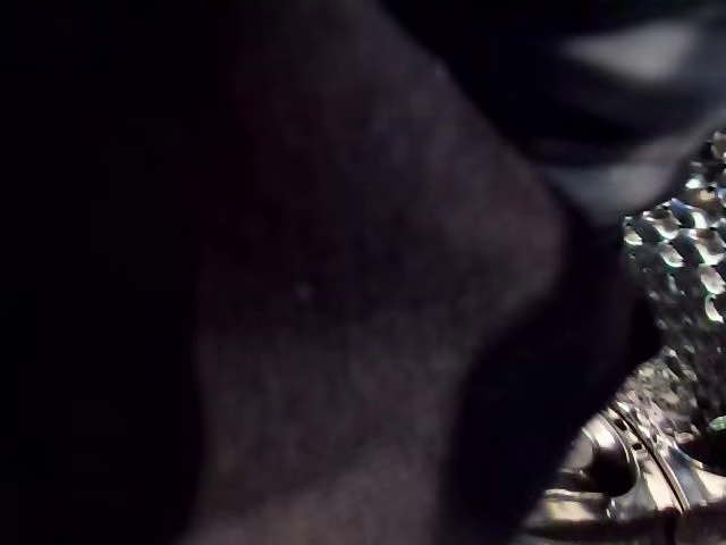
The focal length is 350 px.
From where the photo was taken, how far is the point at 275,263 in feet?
0.154

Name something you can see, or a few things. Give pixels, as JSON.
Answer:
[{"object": "dimpled steel drum", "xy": [681, 273]}]

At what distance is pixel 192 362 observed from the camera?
0.141 ft

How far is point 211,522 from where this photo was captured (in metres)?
0.044

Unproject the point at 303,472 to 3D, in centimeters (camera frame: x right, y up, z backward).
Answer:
(-1.2, -3.3, -6.5)

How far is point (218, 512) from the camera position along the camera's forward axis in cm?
4.4

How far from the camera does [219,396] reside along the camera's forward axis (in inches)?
1.74

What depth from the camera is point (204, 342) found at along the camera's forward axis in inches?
1.72

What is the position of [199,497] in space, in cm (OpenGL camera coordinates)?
(-2.1, -2.5, -4.3)

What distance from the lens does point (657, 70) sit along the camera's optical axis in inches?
1.82

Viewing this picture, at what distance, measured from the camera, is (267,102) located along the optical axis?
43 mm

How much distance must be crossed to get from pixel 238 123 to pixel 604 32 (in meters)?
0.046

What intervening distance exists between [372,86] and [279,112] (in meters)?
0.015

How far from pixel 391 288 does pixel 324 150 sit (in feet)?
0.069

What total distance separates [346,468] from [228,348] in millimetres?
35
